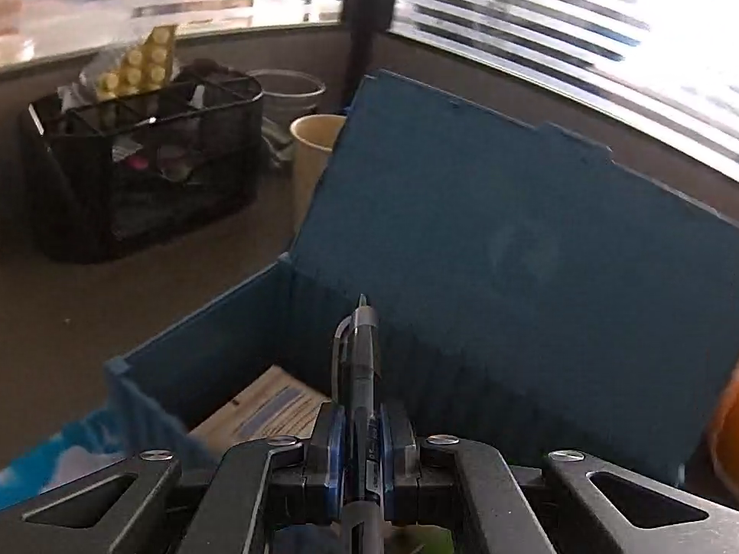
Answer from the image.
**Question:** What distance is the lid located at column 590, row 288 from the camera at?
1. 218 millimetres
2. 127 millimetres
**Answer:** 1.

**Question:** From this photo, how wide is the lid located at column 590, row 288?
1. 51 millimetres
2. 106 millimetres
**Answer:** 2.

